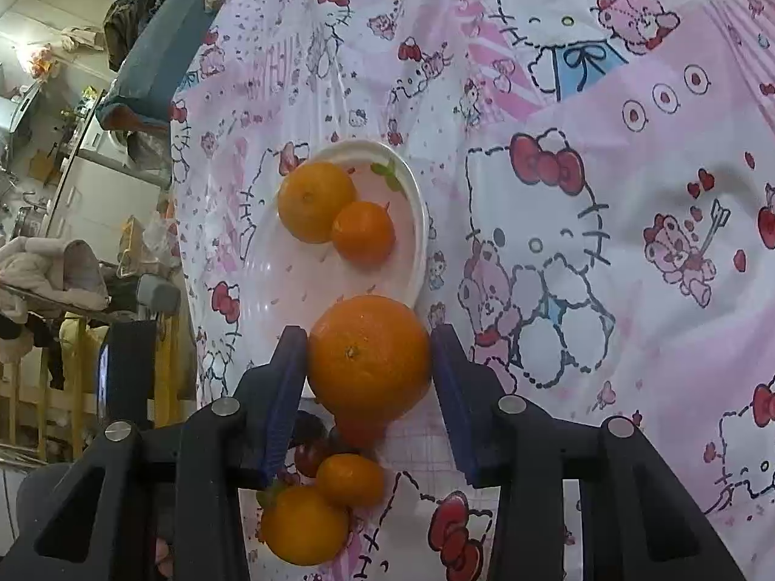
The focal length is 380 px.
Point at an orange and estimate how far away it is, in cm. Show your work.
Position in the image: (314, 194)
Edges: (291, 234), (334, 164)
Apparent size = sqrt((334 - 291)**2 + (234 - 164)**2) = 82 px
True size ~ 6.1 cm
Depth = focal length * true size / apparent size = 380 * 6.1 / 82 = 28.3 cm
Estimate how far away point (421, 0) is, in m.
0.280
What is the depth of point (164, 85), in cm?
51.3
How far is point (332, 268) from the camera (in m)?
0.298
